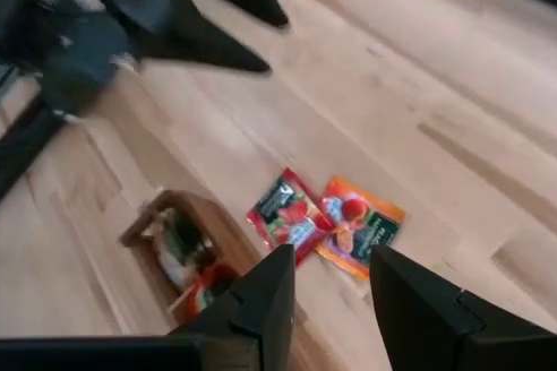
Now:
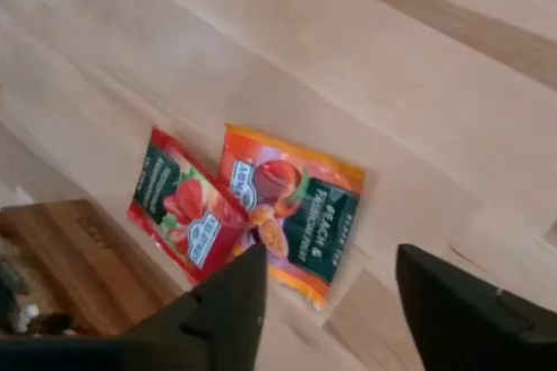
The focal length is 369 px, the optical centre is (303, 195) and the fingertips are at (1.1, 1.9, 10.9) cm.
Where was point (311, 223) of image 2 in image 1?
[370, 235]
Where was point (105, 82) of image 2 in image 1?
[257, 140]
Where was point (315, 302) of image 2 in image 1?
[361, 282]
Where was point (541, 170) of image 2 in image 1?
[491, 226]
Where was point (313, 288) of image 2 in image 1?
[362, 273]
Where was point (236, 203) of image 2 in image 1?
[328, 217]
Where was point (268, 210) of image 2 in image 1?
[346, 225]
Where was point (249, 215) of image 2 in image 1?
[335, 225]
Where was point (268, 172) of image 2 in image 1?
[351, 204]
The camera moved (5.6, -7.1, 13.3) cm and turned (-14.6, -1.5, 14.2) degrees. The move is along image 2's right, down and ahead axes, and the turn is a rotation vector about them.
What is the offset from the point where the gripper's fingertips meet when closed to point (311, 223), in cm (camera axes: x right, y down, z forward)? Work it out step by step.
In image 1: (370, 235)
Lens distortion: small
With the camera's turn undone = (370, 235) rotated by (14.6, 1.5, -14.2) degrees = (377, 122)
Parallax in y = 122 - 223 = -101 px
Pixels from centre = 122 - 195 = -73 px
Depth = (focal length * move down - pixels from centre * move ahead) / parallax = (369 * (-7.1) - (-73) * 13.3) / (-101) = (-2619.9 - (-970.9)) / (-101) = -1649 / (-101) = 16.3 cm
Right of the camera = (x - centre x) * depth / focal length = (311 - 303) * 16.3 / 369 = 0.4 cm
Down from the camera = (y - centre y) * depth / focal length = (223 - 195) * 16.3 / 369 = 1.2 cm
Offset = (right, down, depth) - fingertips = (0.4, 1.2, 16.3) - (1.1, 1.9, 10.9) = (-0.7, -0.7, 5.4) cm
If I closed now, would that point be between the fingertips? no
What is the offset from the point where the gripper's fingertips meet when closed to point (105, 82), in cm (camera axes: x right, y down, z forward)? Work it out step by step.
In image 1: (257, 140)
Lens distortion: small
With the camera's turn undone = (257, 140) rotated by (14.6, 1.5, -14.2) degrees = (239, 52)
Parallax in x = 239 - 105 = 134 px
Pixels from centre = 239 - 303 = -64 px
Depth = (focal length * move right - pixels from centre * move ahead) / parallax = (369 * 5.6 - (-64) * 13.3) / 134 = (2066.4 - (-851.2)) / 134 = 2917.6 / 134 = 21.8 cm
Right of the camera ~ -11.8 cm
Down from the camera ~ -6.8 cm
Offset = (right, down, depth) - fingertips = (-11.8, -6.8, 21.8) - (1.1, 1.9, 10.9) = (-12.9, -8.7, 10.9) cm
If I closed now, would that point be between the fingertips? no
